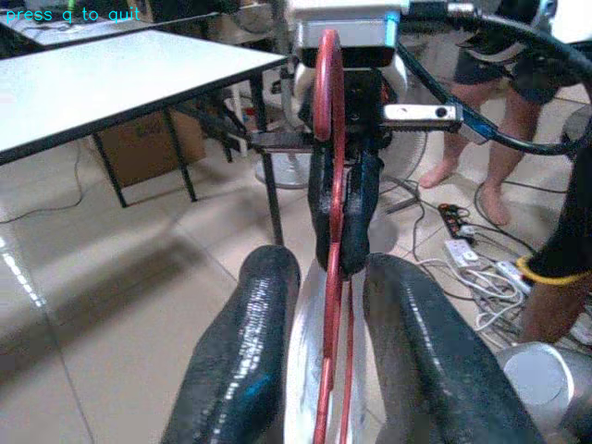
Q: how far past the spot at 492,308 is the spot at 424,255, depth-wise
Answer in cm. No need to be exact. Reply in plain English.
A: From the camera, the spot at 424,255 is more distant than the spot at 492,308 by 20 cm.
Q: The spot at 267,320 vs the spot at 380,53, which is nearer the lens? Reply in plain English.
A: Out of the spot at 267,320 and the spot at 380,53, closest to the camera is the spot at 267,320.
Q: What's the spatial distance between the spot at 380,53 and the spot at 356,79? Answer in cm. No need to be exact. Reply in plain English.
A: The spot at 356,79 lies at a distance from the spot at 380,53 of about 3 cm.
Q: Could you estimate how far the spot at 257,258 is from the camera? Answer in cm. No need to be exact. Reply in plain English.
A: The camera depth at the spot at 257,258 is 9 cm.
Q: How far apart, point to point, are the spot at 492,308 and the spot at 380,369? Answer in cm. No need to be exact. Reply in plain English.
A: distance from the spot at 492,308 to the spot at 380,369 is roughly 121 cm
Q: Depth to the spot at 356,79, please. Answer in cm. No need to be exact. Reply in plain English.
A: The camera is separated from the spot at 356,79 by 17 cm.
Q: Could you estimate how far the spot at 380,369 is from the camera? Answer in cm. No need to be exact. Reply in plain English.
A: Along the camera's viewing axis, the spot at 380,369 is 8 cm out.
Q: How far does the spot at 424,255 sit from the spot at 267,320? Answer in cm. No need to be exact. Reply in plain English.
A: The Euclidean distance from the spot at 267,320 to the spot at 424,255 measures 133 cm.
